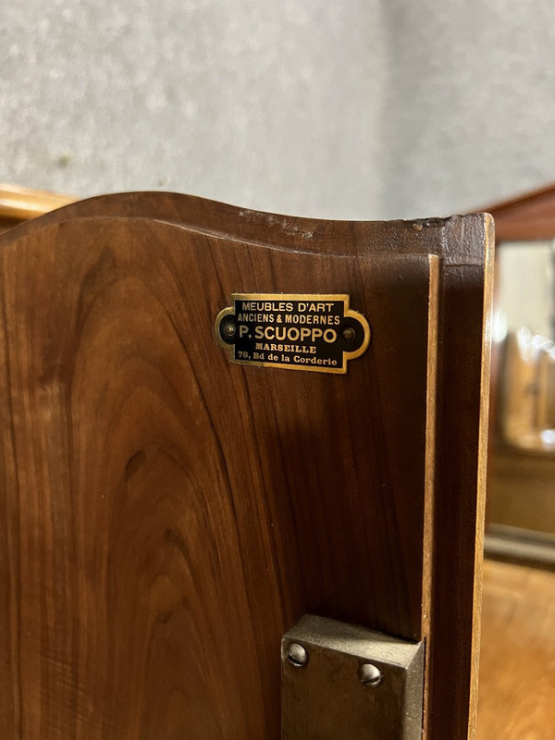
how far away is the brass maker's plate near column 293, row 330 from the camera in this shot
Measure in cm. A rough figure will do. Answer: 26 cm
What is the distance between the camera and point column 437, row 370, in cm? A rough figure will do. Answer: 25 cm
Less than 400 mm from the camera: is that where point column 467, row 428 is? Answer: Yep
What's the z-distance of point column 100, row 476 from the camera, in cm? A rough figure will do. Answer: 31 cm
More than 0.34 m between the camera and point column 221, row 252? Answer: Nope
